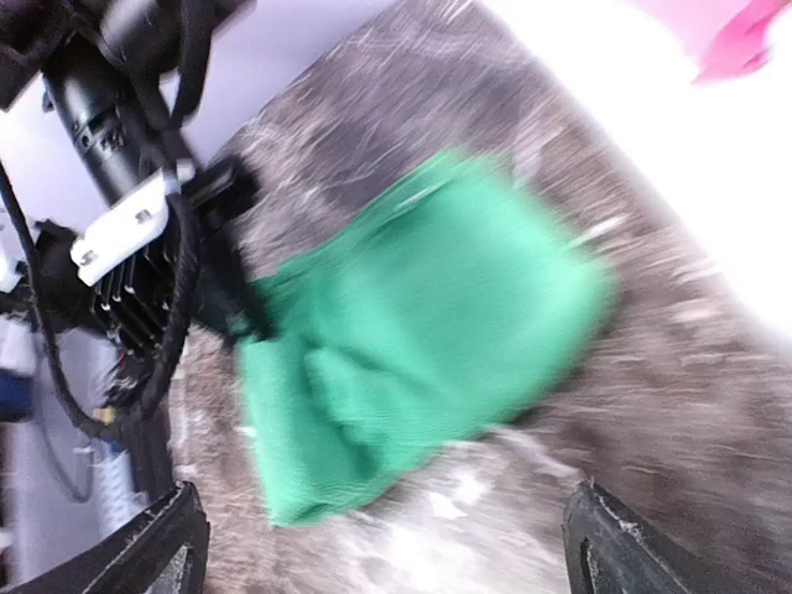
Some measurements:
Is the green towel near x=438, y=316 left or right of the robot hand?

right

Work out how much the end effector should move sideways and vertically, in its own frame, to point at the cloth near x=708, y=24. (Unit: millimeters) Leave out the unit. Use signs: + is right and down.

189, -163

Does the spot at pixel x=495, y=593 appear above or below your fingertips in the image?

below

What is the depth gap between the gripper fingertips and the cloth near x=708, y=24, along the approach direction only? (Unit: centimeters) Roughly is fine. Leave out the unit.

15

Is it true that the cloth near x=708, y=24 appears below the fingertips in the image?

no

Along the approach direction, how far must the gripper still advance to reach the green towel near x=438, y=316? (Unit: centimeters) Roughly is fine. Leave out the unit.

13

